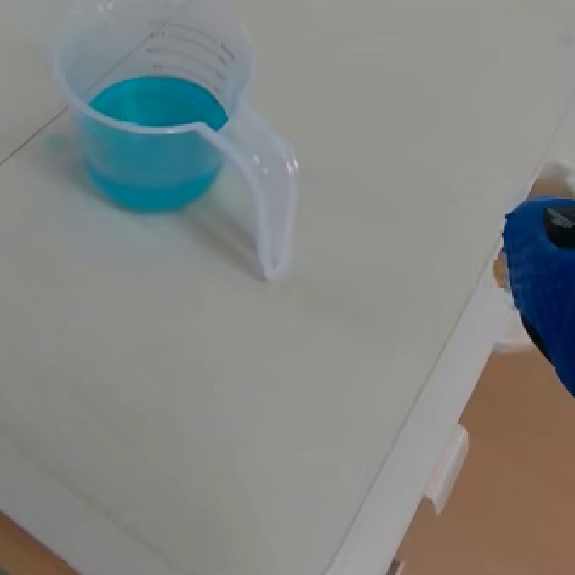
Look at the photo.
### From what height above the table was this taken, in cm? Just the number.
31.5

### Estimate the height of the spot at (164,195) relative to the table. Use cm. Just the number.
1.9

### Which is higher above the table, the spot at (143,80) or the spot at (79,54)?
spot at (79,54)

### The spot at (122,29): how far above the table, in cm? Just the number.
6.6

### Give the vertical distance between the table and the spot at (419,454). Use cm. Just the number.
0.0

